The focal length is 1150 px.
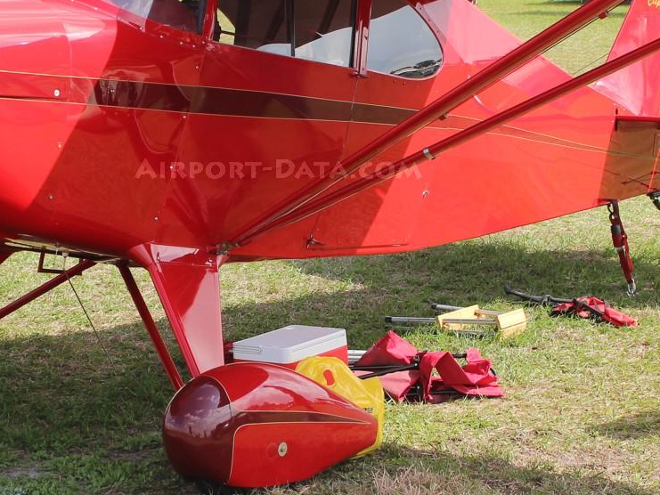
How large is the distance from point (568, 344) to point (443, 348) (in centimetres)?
80

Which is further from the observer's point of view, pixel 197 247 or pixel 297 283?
pixel 297 283

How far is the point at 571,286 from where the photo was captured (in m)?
8.65

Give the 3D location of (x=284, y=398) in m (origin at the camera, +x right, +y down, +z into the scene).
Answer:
(-0.20, 0.64, 4.95)

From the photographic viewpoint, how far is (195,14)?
502 cm

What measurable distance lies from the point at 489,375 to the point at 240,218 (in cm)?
179

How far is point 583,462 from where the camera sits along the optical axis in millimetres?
5387

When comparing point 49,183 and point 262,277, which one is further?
point 262,277

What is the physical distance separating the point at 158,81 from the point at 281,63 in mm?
756

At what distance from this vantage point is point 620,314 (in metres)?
7.70

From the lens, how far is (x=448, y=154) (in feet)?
22.1

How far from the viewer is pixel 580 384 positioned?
6.55m

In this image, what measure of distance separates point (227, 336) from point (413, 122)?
288cm

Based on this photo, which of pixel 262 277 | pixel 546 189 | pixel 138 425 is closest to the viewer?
pixel 138 425

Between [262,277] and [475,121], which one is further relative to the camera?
[262,277]

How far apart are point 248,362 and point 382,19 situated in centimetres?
200

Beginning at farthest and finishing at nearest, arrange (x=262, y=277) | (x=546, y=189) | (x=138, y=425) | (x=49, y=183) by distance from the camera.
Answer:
(x=262, y=277) → (x=546, y=189) → (x=138, y=425) → (x=49, y=183)

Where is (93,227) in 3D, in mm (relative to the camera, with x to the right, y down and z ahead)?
(-1020, -86, 4894)

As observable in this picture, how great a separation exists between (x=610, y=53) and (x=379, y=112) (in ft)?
7.93

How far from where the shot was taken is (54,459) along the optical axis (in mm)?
5405

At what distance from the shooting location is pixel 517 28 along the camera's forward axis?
2984 centimetres

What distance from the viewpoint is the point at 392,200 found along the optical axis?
21.1 ft

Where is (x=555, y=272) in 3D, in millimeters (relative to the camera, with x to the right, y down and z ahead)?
(1750, 192, 9037)
